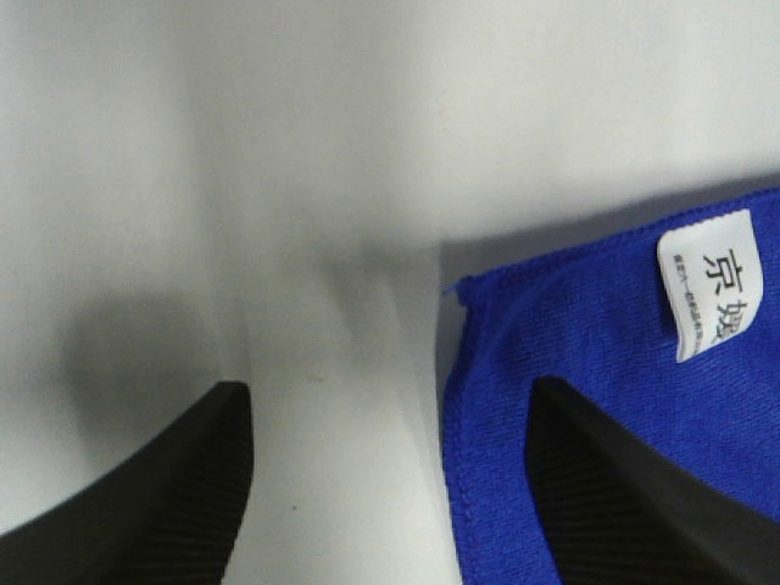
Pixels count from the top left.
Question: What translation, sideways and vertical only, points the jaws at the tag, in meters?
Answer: right: 0.076 / up: 0.019

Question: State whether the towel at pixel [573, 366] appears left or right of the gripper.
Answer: right

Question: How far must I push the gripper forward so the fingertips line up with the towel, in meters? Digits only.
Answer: 0.023

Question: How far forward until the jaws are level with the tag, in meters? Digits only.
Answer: 0.026

